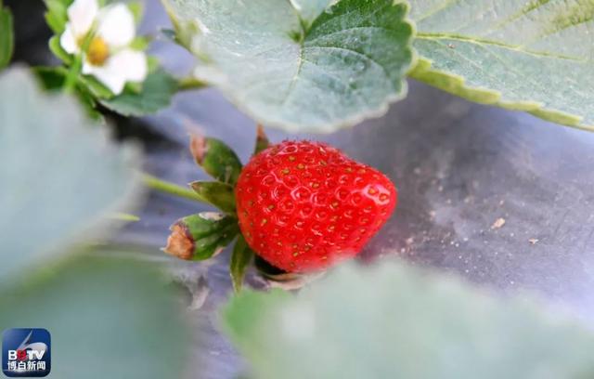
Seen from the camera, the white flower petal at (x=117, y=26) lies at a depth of 11.8 inches.
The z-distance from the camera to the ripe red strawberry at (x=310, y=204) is 10.5 inches.
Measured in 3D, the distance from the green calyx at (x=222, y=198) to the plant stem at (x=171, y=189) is 0.8 inches.
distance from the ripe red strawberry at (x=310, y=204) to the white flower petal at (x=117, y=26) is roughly 3.0 inches
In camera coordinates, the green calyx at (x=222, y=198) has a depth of 11.1 inches.
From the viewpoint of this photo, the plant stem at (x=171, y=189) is 11.7 inches away.
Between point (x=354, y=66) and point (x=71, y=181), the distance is 3.3 inches.
